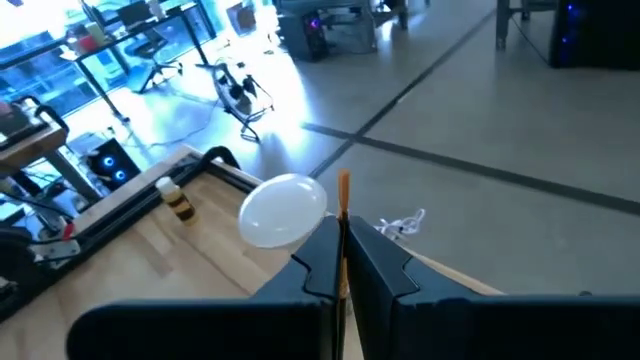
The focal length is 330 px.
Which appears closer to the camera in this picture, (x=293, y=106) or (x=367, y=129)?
(x=367, y=129)

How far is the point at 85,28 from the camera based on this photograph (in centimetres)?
335.3

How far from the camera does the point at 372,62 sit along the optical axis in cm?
307.3

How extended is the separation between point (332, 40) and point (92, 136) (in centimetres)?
243.2

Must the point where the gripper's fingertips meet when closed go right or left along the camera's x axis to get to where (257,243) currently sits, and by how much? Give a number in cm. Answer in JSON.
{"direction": "left", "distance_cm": 6.8}

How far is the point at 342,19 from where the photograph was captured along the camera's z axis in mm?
3405

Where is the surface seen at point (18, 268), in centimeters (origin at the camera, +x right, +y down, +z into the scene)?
(-52.1, 15.9, 56.2)

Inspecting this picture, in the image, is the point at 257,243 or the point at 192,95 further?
the point at 192,95

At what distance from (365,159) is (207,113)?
1.98 meters

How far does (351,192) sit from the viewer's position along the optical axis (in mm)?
1826

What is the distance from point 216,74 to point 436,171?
1.83m

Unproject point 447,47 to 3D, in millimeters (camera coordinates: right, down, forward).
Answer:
(1136, -1142, 2857)

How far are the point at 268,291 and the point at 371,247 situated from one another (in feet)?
0.10

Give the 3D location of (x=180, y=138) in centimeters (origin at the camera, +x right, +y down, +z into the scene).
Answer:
(-128.3, -36.0, 302.9)

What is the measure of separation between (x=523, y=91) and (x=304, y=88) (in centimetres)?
179.0

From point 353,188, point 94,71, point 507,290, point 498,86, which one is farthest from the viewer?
point 94,71

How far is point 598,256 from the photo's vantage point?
1187mm

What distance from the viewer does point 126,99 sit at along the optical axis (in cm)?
456.1

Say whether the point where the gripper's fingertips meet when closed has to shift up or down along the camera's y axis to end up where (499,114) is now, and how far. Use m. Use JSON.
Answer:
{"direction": "up", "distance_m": 0.399}

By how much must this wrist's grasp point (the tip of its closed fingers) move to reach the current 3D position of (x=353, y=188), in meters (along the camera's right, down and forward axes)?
(0.187, 0.045, 1.740)

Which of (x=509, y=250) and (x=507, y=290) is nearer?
(x=507, y=290)

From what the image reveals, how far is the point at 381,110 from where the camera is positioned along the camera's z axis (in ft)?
7.84

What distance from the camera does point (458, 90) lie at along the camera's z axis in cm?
228.7

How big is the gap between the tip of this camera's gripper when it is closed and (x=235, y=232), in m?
0.49

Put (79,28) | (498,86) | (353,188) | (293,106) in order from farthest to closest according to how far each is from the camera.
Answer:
1. (79,28)
2. (293,106)
3. (498,86)
4. (353,188)

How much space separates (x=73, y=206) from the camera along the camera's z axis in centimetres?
218.2

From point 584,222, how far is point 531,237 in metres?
0.21
